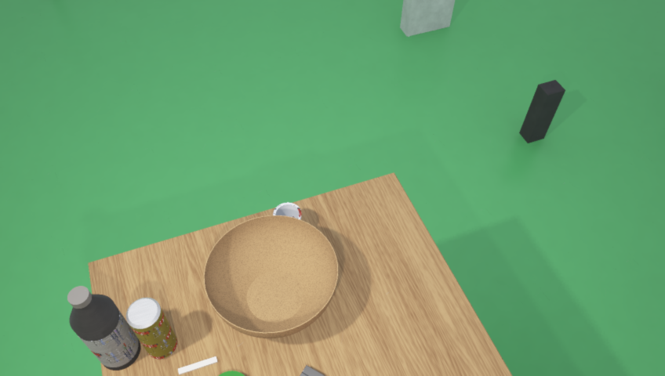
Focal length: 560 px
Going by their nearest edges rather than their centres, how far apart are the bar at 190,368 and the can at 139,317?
1.1 in.
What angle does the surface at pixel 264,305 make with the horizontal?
0 degrees.
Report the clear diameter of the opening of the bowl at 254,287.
9.0 in.
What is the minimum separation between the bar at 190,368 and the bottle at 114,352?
3.0 in.
